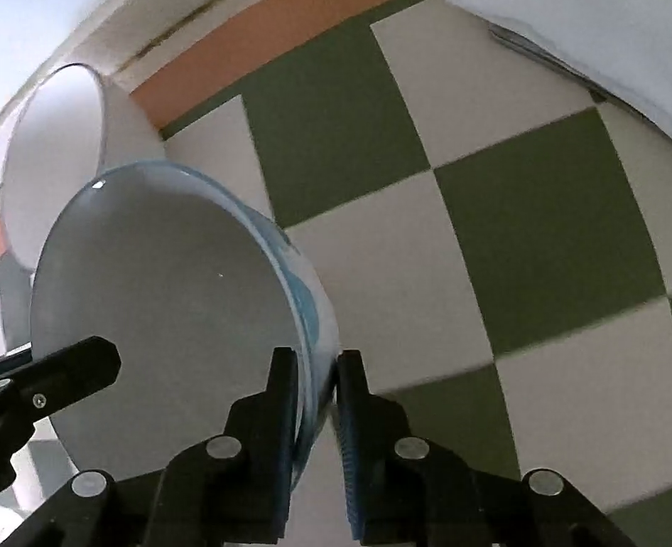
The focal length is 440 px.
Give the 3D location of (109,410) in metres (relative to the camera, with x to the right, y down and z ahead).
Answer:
(-0.084, 0.052, 0.145)

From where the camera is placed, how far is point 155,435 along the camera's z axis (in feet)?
0.491

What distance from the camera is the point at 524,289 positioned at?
0.152 m

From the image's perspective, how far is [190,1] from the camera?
0.206 meters

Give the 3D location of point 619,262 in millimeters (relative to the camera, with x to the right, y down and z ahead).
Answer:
(103, -3, 138)

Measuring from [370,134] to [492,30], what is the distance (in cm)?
6.8

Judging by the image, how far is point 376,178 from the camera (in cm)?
17.4

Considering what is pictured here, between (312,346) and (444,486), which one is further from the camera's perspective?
(312,346)

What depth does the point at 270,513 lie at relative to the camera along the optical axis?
66 mm

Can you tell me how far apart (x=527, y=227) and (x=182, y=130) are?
0.173 meters

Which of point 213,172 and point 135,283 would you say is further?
point 213,172

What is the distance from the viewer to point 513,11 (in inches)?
5.46

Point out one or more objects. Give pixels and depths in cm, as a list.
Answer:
- white bowl (61, 151): 20.5 cm

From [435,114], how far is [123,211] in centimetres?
12.1

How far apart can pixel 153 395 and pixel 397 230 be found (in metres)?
0.115

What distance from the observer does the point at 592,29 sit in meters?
0.126

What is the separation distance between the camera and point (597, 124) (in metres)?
0.140

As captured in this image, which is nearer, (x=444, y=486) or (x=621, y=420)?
(x=444, y=486)
